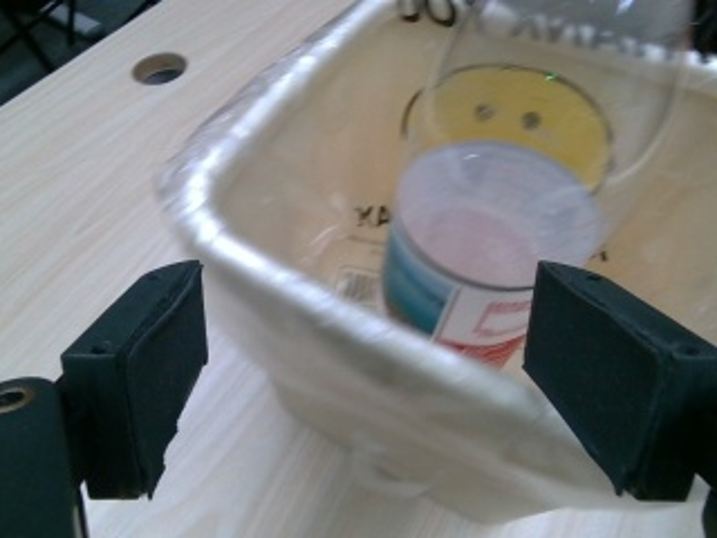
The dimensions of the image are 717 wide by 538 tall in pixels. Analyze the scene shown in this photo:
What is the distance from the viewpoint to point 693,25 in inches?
11.32

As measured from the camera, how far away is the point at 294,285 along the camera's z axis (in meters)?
0.12

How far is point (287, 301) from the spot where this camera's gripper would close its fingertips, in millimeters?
22

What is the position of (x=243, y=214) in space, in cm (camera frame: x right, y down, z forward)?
(-4.0, -1.9, 16.5)

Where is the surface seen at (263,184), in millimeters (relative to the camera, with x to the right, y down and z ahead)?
(-34, -30, 173)

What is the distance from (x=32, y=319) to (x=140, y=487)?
26.7 centimetres

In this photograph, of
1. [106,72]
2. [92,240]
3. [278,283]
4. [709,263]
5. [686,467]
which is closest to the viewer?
[686,467]

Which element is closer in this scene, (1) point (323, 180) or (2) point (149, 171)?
(1) point (323, 180)

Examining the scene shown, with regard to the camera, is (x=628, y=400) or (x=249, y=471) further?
(x=249, y=471)

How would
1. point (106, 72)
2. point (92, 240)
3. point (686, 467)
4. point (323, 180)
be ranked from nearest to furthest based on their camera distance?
point (686, 467), point (323, 180), point (92, 240), point (106, 72)

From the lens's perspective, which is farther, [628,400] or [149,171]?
[149,171]

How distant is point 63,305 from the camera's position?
0.29 meters

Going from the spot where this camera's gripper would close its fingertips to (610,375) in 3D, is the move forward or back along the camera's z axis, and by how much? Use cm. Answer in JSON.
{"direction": "back", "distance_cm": 3.4}

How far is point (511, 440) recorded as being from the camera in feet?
0.36

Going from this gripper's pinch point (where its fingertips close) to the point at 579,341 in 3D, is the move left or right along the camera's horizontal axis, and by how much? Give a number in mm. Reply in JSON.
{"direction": "right", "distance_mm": 36}

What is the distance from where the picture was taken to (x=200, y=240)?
0.429 feet

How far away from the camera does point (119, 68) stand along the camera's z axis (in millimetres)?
425

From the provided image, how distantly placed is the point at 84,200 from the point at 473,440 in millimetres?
324

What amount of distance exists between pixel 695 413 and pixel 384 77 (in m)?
0.18

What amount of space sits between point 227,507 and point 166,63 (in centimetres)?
38.0

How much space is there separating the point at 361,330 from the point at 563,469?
2.02 inches

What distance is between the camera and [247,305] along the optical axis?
0.427 feet

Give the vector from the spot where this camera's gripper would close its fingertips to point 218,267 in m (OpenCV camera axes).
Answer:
(-0.040, -0.008, 0.015)

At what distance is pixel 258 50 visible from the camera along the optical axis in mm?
440

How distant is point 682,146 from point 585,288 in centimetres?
15.1

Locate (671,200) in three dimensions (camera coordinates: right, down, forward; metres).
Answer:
(0.132, -0.029, 0.214)

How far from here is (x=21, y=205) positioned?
1.091 ft
